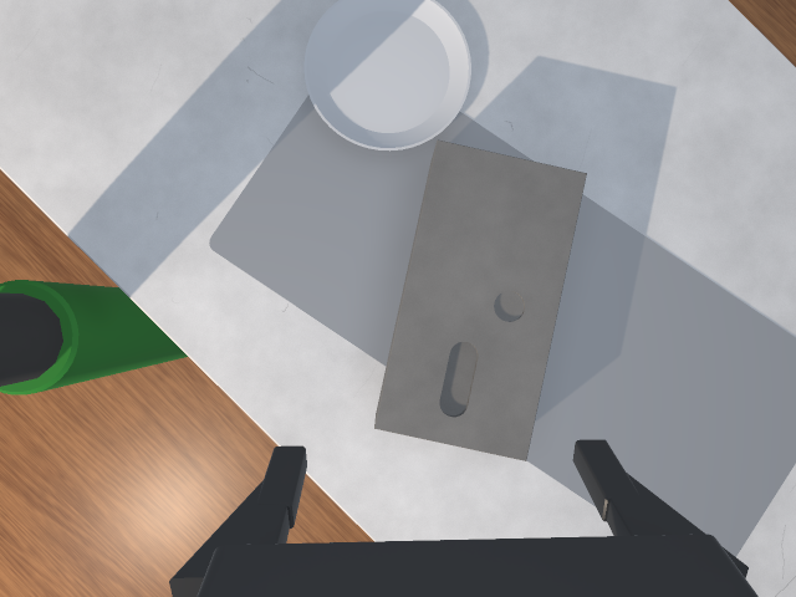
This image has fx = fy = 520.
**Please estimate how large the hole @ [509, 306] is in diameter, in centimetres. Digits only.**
2

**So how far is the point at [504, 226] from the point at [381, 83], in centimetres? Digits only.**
16

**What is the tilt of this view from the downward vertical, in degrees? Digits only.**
2

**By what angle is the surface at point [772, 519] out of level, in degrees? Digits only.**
0

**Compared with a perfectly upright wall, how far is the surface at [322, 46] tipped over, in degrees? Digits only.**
66

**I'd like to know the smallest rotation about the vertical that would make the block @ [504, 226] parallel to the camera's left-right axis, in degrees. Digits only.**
78

